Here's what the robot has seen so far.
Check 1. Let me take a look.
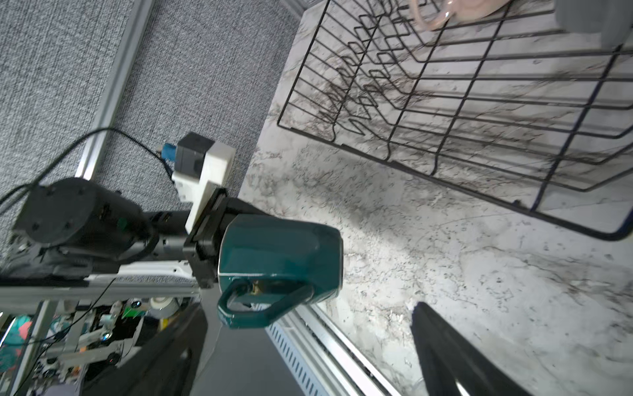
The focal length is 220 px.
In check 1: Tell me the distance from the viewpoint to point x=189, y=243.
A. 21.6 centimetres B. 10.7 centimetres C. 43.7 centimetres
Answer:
A. 21.6 centimetres
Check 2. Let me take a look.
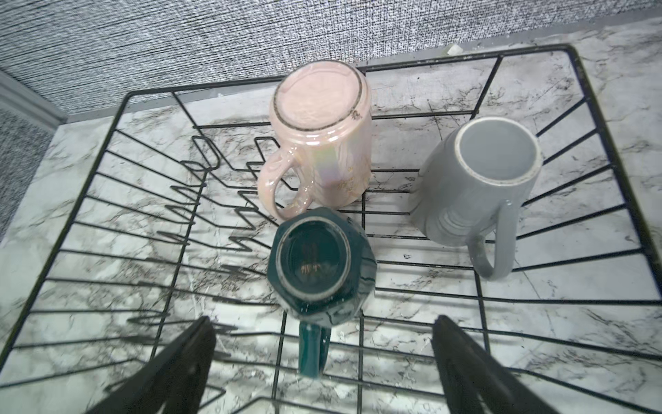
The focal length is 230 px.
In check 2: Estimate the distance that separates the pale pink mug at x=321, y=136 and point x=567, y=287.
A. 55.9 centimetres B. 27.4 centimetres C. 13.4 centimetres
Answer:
B. 27.4 centimetres
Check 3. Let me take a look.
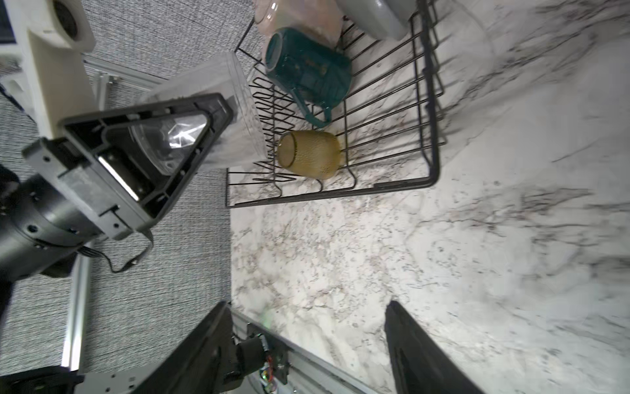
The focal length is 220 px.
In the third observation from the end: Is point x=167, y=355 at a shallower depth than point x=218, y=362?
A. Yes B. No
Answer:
A. Yes
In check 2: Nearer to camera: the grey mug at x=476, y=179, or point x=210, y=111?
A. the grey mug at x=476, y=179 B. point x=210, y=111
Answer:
A. the grey mug at x=476, y=179
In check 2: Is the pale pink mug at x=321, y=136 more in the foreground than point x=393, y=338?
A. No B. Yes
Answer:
B. Yes
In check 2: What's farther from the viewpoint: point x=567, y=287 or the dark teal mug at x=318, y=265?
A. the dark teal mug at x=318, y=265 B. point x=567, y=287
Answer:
B. point x=567, y=287
